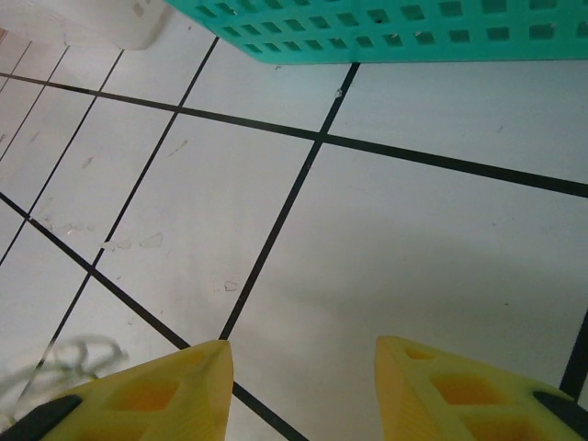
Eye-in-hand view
the teal basket at 277,31 alignment move from the gripper's centerline: left: 0.9 cm, then up: 7.7 cm
the white basket at 115,23 alignment move from the gripper's centerline: left: 11.3 cm, then up: 8.4 cm
fingertips to the white basket at 115,23 along approach axis: 18.6 cm
fingers to the teal basket at 277,31 forward along the tool axis: 8.7 cm
